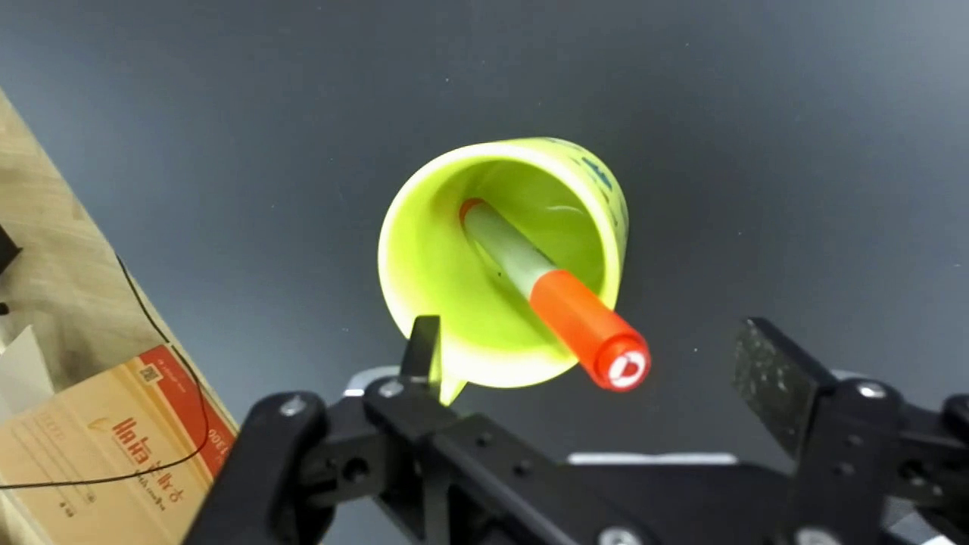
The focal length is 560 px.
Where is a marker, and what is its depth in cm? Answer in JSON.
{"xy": [603, 341], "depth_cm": 15.4}
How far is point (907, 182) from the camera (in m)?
0.23
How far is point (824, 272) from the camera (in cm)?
24.9
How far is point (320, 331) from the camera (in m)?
0.33
